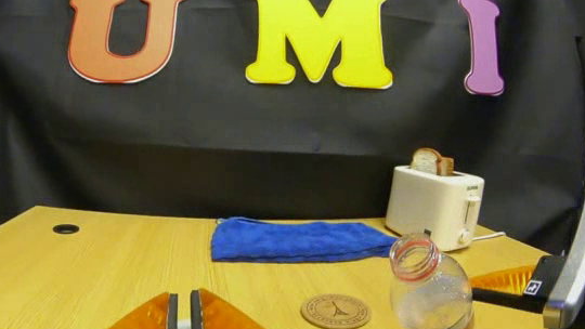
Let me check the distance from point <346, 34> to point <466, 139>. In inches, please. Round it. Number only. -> 15
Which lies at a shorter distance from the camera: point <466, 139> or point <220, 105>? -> point <220, 105>
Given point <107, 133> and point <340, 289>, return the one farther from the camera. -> point <107, 133>
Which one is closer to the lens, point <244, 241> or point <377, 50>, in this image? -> point <244, 241>
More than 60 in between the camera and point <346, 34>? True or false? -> False
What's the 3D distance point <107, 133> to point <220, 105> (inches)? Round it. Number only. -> 9
